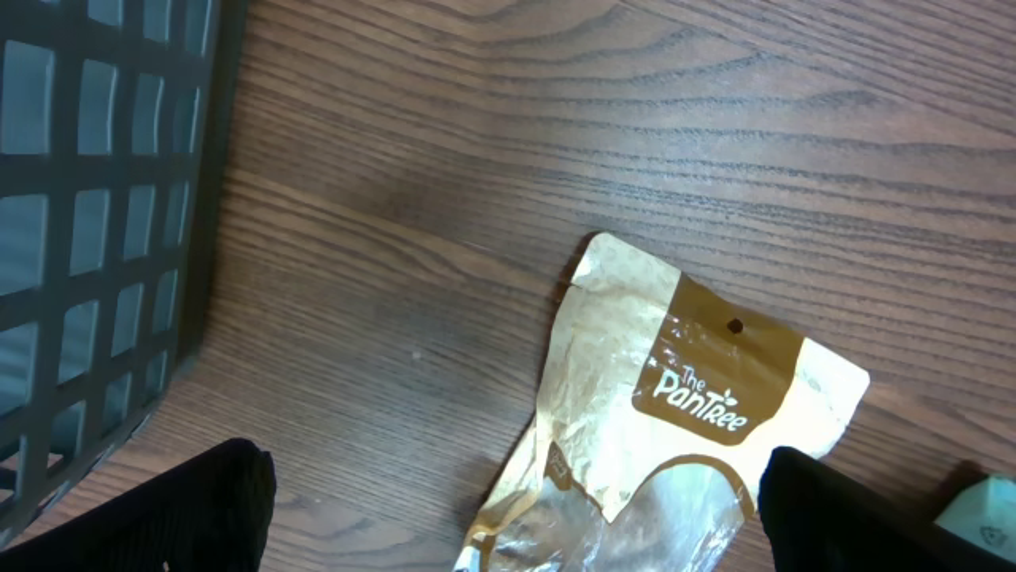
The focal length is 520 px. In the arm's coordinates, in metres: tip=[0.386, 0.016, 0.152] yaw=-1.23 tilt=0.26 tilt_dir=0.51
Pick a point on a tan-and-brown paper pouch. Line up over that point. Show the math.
Tan-and-brown paper pouch: pixel (686, 386)
Going straight down, the gripper lands at: (522, 293)
Offset right in the picture ~ 0.074 m
Offset up in the picture ~ -0.035 m
Picture right, in the arm's axes = (cos(yaw), sin(yaw)) = (cos(-1.23), sin(-1.23)) = (0.334, -0.942)
Picture up, in the arm's axes = (-sin(yaw), cos(yaw)) = (0.942, 0.334)
Move = offset right * picture right + offset up * picture up = 0.074 * (0.334, -0.942) + (-0.035) * (0.942, 0.334) = (-0.008, -0.081) m
New position = tip + move = (0.386, 0.016) + (-0.008, -0.081) = (0.378, -0.065) m
Distance to move = sqrt((-0.008)**2 + (-0.081)**2) = 0.081 m
Lined up already (within 0.02 m)? 0.081 >= 0.02, so no
